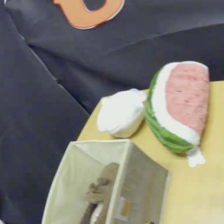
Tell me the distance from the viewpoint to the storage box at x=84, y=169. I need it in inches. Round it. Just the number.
18
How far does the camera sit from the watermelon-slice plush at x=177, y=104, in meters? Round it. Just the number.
0.39
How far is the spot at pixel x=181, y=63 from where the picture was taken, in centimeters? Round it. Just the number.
50
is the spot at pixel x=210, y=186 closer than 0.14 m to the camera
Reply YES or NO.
NO.
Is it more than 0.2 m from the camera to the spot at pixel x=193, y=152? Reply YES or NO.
YES.
